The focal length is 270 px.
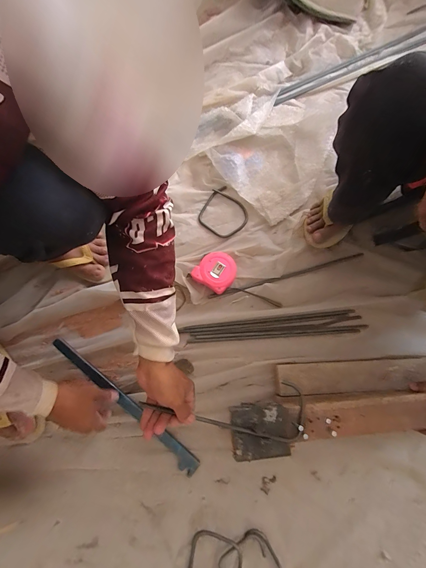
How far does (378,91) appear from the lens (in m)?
0.315

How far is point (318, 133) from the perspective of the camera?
67.2cm

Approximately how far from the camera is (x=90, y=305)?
1.962ft

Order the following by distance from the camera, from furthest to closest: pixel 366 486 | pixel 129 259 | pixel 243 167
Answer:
pixel 243 167 → pixel 366 486 → pixel 129 259

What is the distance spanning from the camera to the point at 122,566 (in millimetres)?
491

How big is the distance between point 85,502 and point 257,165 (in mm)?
825

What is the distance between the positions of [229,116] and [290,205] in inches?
10.90

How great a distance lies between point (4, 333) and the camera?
0.576 metres

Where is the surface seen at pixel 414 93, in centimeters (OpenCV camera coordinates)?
(22.8, -21.6, 30.1)

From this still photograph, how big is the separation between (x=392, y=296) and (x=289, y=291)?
23.3 cm

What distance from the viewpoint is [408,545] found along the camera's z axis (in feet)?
1.657

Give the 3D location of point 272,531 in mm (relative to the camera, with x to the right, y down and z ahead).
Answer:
(112, 469, 503)

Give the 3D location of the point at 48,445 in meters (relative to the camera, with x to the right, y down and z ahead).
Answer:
(-0.338, 0.332, 0.546)

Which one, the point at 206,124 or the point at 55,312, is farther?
the point at 206,124

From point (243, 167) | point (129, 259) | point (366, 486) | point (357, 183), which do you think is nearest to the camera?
point (129, 259)

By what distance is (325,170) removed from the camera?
26.34 inches

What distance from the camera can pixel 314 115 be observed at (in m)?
0.659

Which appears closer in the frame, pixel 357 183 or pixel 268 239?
pixel 357 183

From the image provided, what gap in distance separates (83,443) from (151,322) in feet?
1.175

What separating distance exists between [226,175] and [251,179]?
6.6cm

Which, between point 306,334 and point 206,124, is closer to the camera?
point 306,334

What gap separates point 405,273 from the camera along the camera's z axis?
0.604 meters

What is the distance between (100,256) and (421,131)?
60.3 cm
